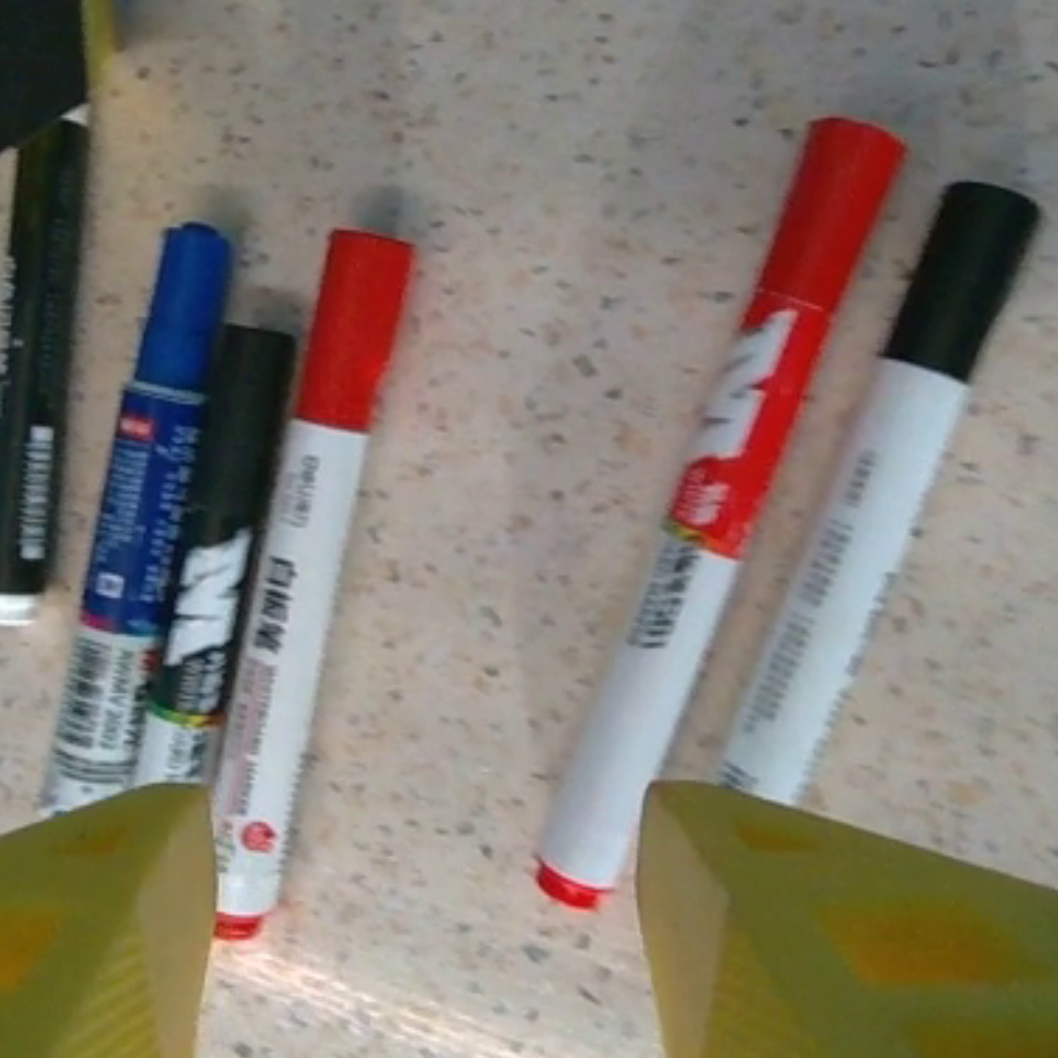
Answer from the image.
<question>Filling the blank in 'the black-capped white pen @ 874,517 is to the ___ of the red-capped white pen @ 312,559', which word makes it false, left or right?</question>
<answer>Left</answer>
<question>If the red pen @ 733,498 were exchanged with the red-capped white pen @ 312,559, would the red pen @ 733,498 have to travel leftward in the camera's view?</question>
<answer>Yes</answer>
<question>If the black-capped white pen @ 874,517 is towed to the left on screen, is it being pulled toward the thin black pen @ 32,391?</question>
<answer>Yes</answer>
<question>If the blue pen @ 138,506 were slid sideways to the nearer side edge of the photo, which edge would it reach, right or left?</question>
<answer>Left</answer>
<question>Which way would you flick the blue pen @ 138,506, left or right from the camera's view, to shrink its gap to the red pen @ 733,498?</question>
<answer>Right</answer>
